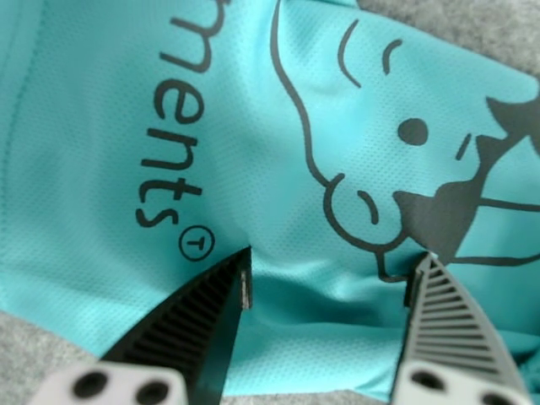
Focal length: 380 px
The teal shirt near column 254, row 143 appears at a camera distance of 117 mm.
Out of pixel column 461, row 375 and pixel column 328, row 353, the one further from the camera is pixel column 328, row 353.
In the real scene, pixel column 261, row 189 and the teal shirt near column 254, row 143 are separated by 14 mm, point to point.
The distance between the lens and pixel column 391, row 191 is 122 mm.
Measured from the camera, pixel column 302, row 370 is 121 mm away.
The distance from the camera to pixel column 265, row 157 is 118 mm.
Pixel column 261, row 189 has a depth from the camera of 119 mm.
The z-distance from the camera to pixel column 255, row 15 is 110 mm.
